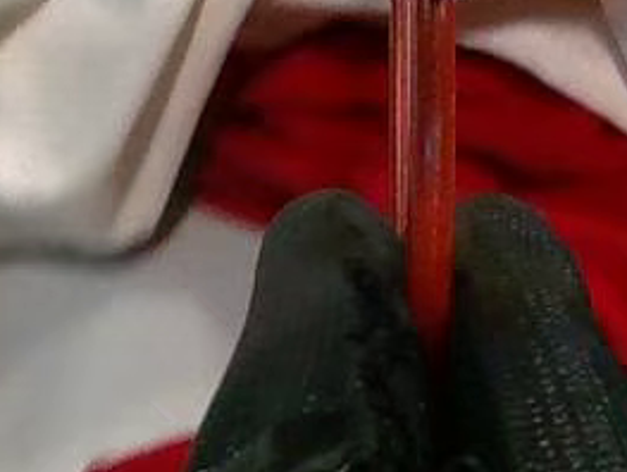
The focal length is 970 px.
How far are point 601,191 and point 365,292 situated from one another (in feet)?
0.473

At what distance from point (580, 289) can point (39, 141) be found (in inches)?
5.16

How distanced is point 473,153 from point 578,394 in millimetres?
146

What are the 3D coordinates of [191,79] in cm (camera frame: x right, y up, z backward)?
(-2.4, 3.0, -18.6)

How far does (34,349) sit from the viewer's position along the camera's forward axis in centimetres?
20.6

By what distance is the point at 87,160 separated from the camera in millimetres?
181

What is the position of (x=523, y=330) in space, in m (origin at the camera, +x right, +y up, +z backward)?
(0.015, -0.007, -0.068)

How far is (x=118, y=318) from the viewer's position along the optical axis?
210 mm

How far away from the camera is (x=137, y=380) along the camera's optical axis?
0.202 metres

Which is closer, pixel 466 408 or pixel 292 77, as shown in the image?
pixel 466 408

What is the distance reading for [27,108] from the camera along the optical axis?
7.21 inches

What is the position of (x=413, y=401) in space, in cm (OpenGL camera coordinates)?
(0.7, -1.1, -6.6)

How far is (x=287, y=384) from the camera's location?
6.4 cm

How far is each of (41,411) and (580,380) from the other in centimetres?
15.3

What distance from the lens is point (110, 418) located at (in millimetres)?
196

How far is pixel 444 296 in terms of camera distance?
75 millimetres

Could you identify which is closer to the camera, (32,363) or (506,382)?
(506,382)

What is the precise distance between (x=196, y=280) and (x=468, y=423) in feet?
0.509

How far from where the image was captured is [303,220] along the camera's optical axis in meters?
0.085
